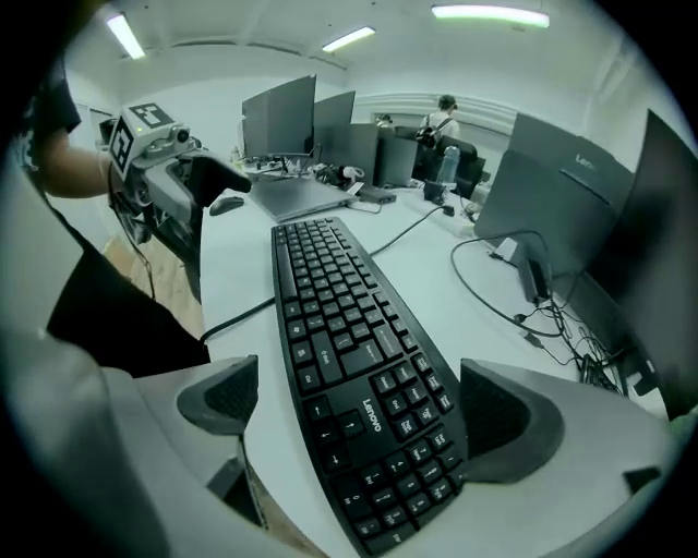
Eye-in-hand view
Question: Which would the camera see as farther away: the point at (x=429, y=294) or the point at (x=397, y=150)?
Answer: The point at (x=397, y=150).

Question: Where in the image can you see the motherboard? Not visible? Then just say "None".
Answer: None

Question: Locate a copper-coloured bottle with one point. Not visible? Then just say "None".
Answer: None

Question: So how far away from us is the point at (x=438, y=407) in this picture, in cm?
Answer: 10.8 cm.

Question: Give a pixel on the keyboard, and its distance along the optical axis in cm. Not visible? Then just say "None".
Answer: (x=349, y=361), 13.6 cm

